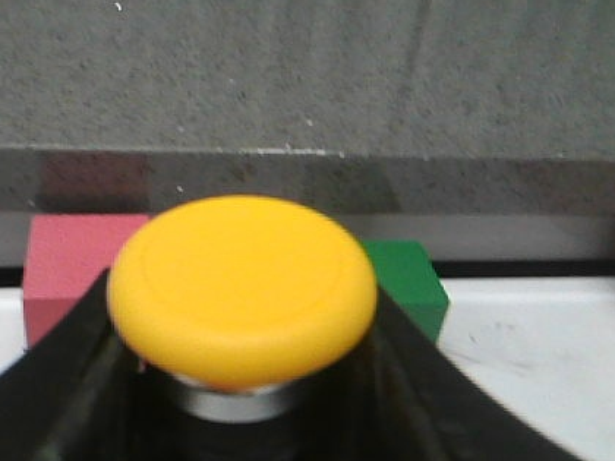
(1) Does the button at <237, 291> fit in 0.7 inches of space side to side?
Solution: no
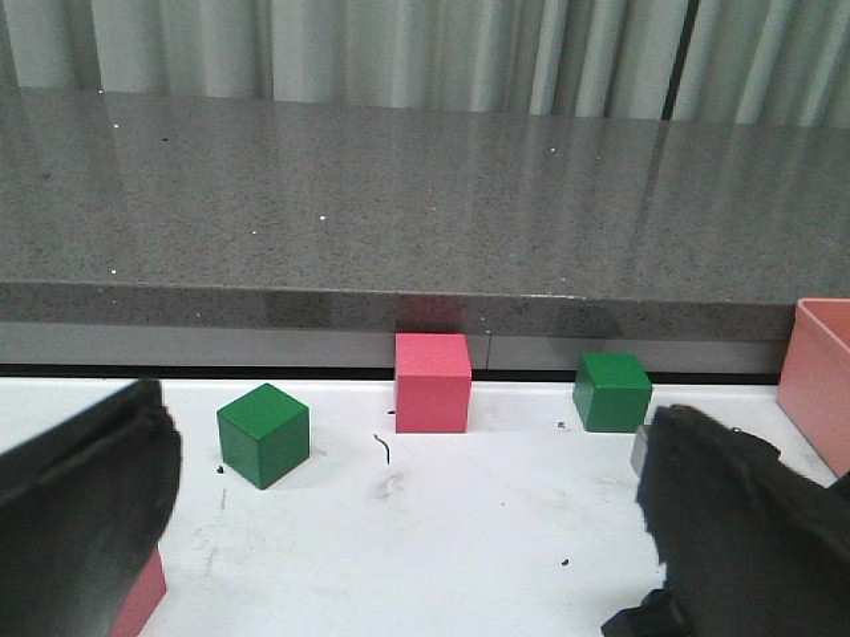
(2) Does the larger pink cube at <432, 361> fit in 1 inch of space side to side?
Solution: no
